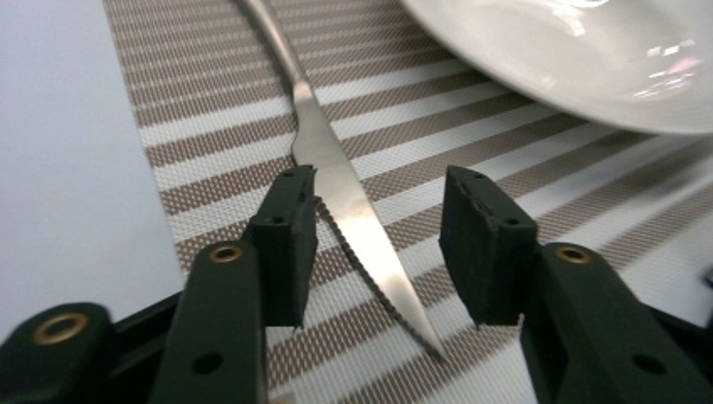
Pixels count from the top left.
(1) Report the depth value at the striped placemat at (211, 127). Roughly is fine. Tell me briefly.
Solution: Approximately 15 centimetres.
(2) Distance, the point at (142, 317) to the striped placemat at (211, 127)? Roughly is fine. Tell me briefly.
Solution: Looks like 10 centimetres.
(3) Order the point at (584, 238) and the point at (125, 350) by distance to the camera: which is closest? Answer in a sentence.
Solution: That would be the point at (125, 350).
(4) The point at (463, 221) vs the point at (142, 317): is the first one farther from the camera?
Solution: Yes.
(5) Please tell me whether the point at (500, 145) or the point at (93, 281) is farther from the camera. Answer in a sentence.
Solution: The point at (500, 145) is more distant.
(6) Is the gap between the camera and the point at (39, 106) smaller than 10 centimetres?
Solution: No.
